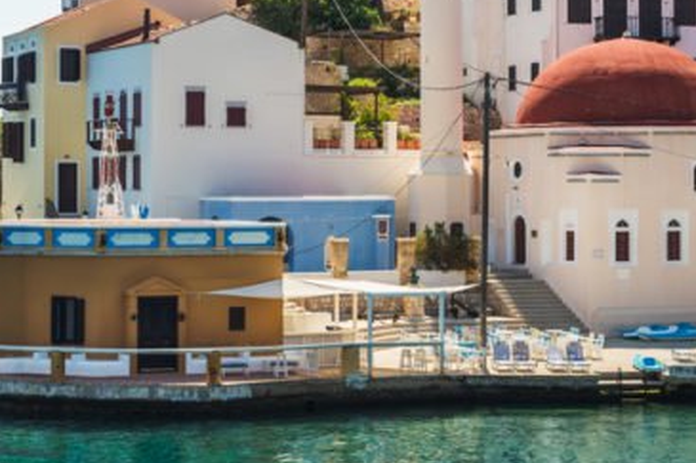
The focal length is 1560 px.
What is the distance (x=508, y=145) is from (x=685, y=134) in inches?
209

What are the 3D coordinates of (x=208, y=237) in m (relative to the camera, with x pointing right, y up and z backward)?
(-3.02, -0.12, -33.87)

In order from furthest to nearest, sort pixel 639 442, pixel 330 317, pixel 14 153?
pixel 14 153, pixel 330 317, pixel 639 442

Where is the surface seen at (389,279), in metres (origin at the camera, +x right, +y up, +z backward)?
(1.15, -1.31, -43.21)

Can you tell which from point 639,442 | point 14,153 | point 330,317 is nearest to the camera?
point 639,442

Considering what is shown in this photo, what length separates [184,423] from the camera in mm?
31654

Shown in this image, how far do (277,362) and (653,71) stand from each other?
1532cm

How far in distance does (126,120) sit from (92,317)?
49.5ft

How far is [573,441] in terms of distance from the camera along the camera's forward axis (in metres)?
30.7

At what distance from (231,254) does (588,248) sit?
10.8 meters

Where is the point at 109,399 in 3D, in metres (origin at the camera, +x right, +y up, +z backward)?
(-4.89, -3.43, -32.14)

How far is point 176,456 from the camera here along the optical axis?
2902 centimetres

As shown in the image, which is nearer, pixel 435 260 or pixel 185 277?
pixel 185 277

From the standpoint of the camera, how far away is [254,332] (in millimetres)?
34447

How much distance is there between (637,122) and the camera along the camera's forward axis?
138 feet

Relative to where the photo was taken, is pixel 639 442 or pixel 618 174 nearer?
pixel 639 442

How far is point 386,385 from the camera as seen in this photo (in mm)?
33847

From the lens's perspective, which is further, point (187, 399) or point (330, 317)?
point (330, 317)

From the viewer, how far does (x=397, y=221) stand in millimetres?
47370

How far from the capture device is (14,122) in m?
53.2

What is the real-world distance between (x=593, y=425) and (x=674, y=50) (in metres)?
16.7

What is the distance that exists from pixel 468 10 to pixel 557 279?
14.8 meters

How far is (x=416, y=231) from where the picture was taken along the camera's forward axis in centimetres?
4604
